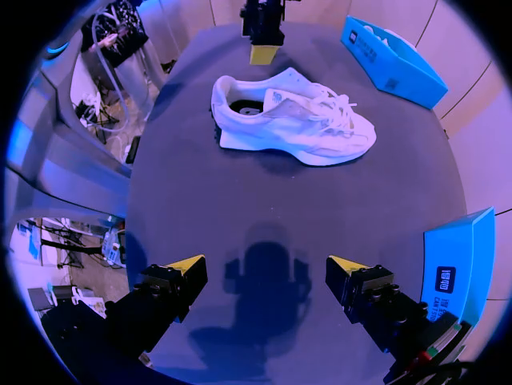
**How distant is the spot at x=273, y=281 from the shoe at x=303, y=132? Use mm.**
228

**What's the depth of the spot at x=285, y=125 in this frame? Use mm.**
219

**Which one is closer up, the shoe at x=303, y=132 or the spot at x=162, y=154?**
shoe at x=303, y=132

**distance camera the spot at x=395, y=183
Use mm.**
273

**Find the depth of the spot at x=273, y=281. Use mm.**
239

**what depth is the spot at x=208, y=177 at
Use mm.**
281

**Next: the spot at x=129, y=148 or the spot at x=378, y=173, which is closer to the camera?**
spot at x=378, y=173

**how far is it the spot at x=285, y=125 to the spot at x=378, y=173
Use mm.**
209

